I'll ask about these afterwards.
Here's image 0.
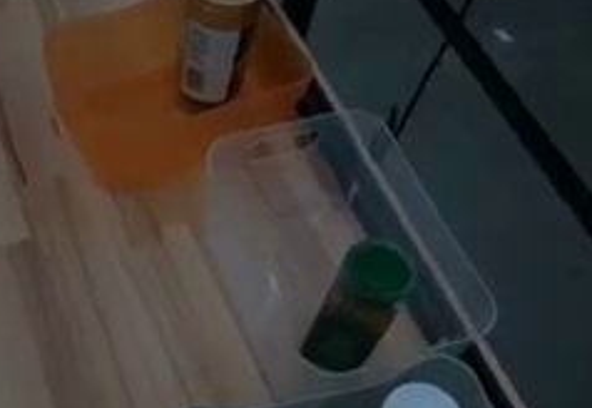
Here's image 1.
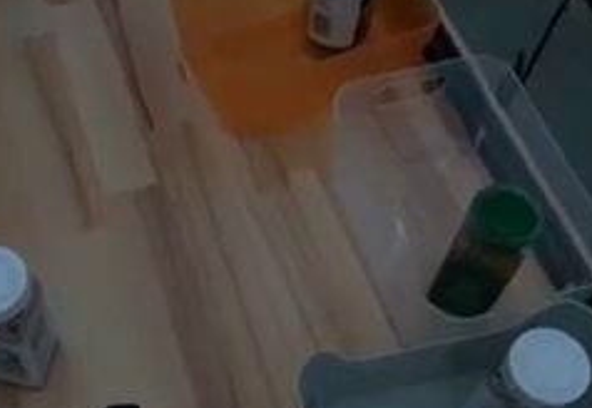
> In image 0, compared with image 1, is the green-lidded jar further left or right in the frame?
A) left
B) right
A) left
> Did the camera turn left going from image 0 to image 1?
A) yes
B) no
A) yes
